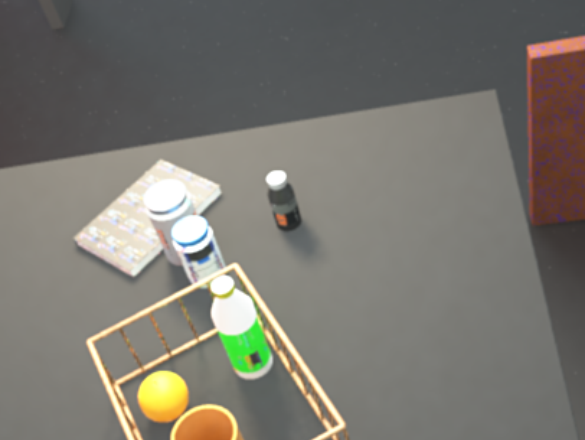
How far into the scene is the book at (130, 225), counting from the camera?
About 1.56 m from the camera.

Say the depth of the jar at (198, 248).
Its depth is about 1.37 m.

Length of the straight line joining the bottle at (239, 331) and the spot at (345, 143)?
Roughly 0.54 m.

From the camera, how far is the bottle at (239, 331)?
Somewhere near 1.21 m.

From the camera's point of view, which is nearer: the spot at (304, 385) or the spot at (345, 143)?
Pretty sure it's the spot at (304, 385).

